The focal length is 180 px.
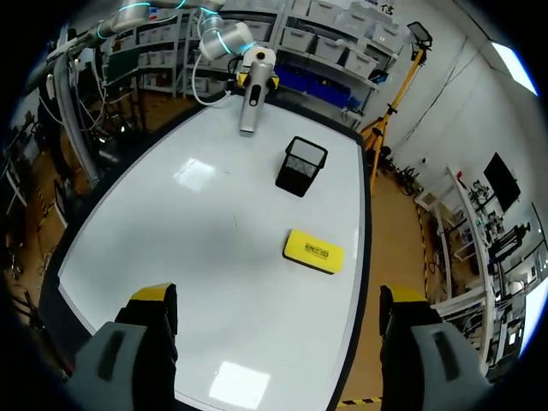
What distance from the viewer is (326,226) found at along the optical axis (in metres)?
0.376

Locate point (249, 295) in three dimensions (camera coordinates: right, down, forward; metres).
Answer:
(-0.046, 0.137, 0.261)

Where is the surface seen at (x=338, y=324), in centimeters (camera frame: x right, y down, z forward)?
(10.7, 20.4, 26.2)

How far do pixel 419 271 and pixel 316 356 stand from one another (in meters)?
1.849

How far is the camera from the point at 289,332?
240 millimetres

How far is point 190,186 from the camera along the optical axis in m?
0.347

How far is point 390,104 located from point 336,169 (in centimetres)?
170.2

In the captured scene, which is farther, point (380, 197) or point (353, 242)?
point (380, 197)

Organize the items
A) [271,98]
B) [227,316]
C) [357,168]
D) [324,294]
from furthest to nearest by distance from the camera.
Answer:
[271,98], [357,168], [324,294], [227,316]

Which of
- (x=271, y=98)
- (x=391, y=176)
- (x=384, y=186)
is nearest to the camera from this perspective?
(x=271, y=98)

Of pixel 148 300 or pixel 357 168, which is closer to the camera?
pixel 148 300

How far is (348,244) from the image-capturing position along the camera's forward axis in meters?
0.364

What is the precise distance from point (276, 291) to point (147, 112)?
2.645 metres

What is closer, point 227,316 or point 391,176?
point 227,316

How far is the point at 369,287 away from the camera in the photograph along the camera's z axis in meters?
1.158

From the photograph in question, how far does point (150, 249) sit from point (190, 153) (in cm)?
25.5

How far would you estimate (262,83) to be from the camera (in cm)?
32.6

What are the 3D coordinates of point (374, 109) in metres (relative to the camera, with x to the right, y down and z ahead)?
(1.217, -1.270, 1.793)

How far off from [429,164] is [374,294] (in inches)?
89.04

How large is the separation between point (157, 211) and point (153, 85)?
315.8 centimetres

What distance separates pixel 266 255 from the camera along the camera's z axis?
30.8 cm

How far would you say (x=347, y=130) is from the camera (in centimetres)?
69.9

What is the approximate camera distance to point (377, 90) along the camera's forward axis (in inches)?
53.01
